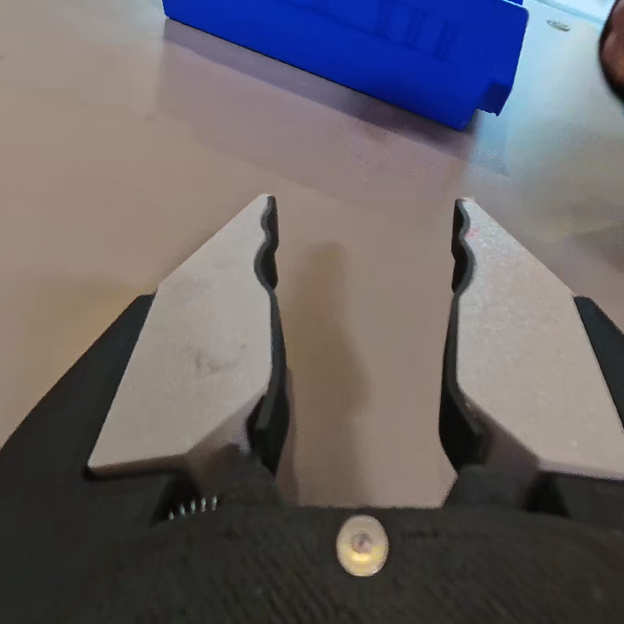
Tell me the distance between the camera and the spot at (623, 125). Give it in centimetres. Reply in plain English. It's roughly 38.6 cm from the lens.
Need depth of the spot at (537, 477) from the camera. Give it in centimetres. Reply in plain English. 6.4 cm.
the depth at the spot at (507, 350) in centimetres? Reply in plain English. I'd estimate 7.8 cm.
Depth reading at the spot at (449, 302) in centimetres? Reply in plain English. Roughly 22.8 cm from the viewpoint.
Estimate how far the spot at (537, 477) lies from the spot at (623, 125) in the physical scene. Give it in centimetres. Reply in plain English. It's about 47.9 cm.
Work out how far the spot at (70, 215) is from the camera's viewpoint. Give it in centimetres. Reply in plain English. Depth: 22.2 cm.
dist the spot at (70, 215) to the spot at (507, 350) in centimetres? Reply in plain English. It's about 21.5 cm.
